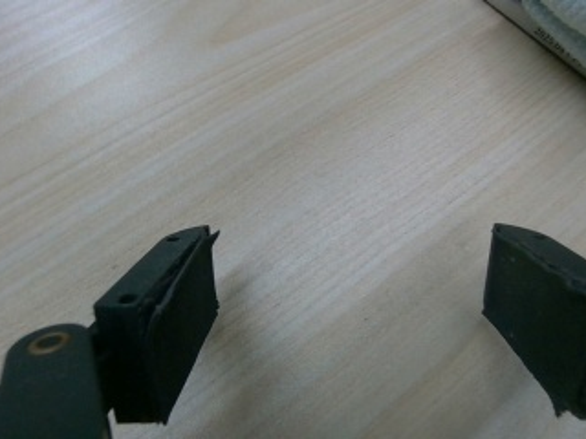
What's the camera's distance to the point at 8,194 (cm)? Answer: 13
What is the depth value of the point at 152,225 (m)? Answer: 0.12
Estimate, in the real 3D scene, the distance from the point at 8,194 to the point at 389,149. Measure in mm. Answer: 122
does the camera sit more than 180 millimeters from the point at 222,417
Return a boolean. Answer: false
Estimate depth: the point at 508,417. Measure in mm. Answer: 95
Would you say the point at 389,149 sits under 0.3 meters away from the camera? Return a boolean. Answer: true
